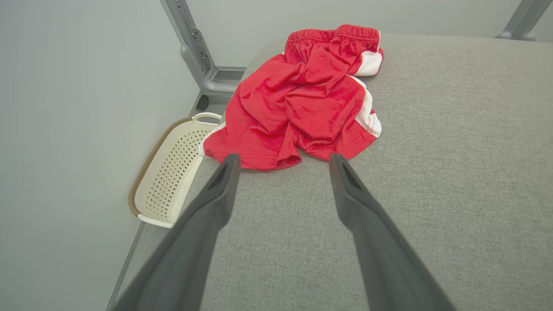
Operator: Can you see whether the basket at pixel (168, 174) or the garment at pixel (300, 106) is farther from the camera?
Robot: The basket
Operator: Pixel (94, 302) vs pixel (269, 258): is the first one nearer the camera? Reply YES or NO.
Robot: NO
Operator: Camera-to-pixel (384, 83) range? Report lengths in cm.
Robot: 31.8 cm
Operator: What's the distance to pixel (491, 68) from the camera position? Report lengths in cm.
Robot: 30.7 cm
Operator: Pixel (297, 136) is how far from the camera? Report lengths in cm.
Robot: 27.1 cm
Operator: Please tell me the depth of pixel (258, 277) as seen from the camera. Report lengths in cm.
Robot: 22.2 cm
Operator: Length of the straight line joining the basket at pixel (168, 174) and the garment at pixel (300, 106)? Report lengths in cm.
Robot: 49.1 cm
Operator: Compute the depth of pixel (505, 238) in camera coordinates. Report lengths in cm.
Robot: 19.8 cm
